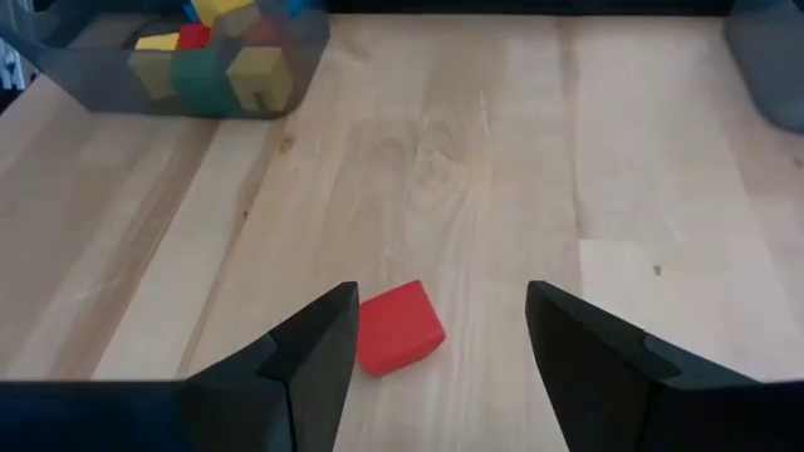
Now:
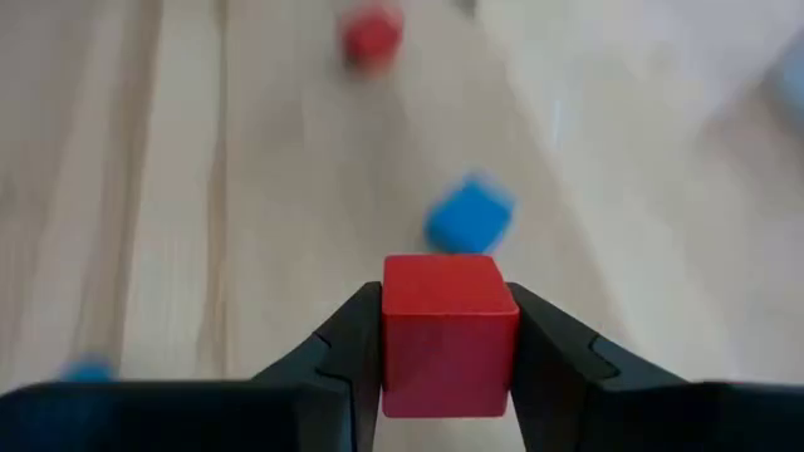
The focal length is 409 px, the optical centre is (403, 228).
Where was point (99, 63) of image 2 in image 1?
[87, 268]
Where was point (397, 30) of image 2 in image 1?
[431, 344]
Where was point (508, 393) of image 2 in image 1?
on the gripper
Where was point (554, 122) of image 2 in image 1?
out of view
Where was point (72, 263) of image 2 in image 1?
out of view
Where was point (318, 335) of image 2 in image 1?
on the gripper
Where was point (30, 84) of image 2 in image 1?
[11, 284]
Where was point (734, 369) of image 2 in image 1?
out of view
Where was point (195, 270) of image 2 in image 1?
out of view
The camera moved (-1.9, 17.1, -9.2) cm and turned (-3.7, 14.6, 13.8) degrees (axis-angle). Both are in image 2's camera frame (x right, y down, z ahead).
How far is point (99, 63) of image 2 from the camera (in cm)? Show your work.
Same point in image 1: (87, 268)
Lens distortion: small
Corrected for the turn = (87, 268) rotated by (3.7, -14.6, -13.8) degrees = (-95, 358)
Parallax in y = 358 - 63 = 295 px
Pixels from centre = 358 - 228 = 130 px
Depth = (focal length · move down - pixels from centre · move ahead) / parallax = (409 · 17.1 - 130 · (-9.2)) / 295 = (6993.9 - (-1196)) / 295 = 8189.9 / 295 = 27.8 cm
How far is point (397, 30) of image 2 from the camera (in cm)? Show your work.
Same point in image 1: (431, 344)
Lens distortion: small
Corrected for the turn = (431, 344) rotated by (3.7, -14.6, -13.8) degrees = (351, 319)
Parallax in y = 319 - 30 = 289 px
Pixels from centre = 319 - 228 = 91 px
Depth = (focal length · move down - pixels from centre · move ahead) / parallax = (409 · 17.1 - 91 · (-9.2)) / 289 = (6993.9 - (-837.2)) / 289 = 7831.1 / 289 = 27.1 cm
